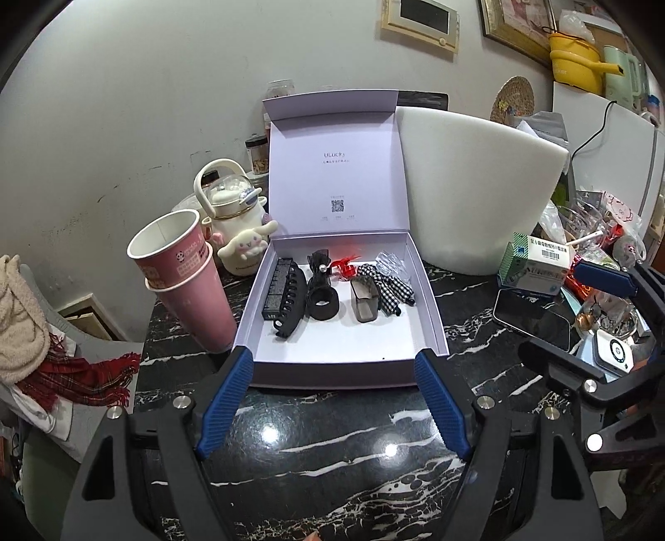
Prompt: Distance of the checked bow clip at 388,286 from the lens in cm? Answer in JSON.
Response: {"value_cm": 34.6}

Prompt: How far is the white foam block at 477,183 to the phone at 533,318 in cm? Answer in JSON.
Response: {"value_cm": 21.7}

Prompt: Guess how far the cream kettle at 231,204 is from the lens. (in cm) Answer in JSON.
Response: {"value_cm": 33.5}

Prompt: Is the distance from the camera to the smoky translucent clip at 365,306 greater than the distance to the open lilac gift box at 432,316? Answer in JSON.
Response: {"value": true}

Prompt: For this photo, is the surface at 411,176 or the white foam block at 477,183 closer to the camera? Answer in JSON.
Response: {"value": "white foam block at 477,183"}

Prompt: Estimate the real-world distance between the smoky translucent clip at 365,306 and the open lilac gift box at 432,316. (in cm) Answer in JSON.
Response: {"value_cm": 8.7}

